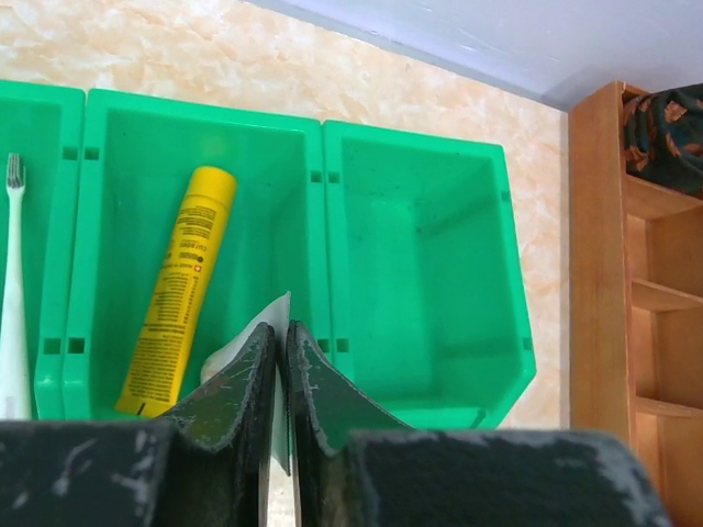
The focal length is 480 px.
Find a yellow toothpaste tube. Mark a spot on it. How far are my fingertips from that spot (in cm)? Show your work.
Where the fingertips would meet: at (281, 332), depth ≈ 14.9 cm
Yellow toothpaste tube: at (169, 324), depth ≈ 25.5 cm
Forward = object depth − fingertip depth = 25.5 − 14.9 = 10.6 cm
Right of the fingertips ≈ -6.3 cm
Down from the fingertips ≈ 1.1 cm
Straight-line distance = √(forward² + right² + down²) = √(10.6² + (-6.3)² + 1.1²) = 12.4 cm
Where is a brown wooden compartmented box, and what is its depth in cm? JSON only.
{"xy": [665, 244], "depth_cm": 40.1}
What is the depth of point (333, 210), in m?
0.250
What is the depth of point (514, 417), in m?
0.341
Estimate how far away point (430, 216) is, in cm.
34.7
